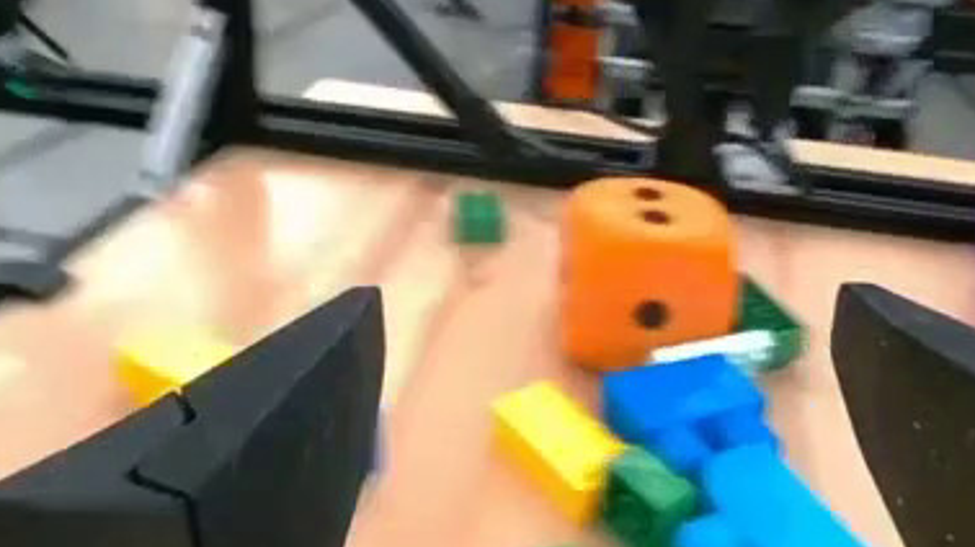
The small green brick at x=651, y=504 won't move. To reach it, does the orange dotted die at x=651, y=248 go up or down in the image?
down

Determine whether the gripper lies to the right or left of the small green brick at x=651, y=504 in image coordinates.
left

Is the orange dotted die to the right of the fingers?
yep

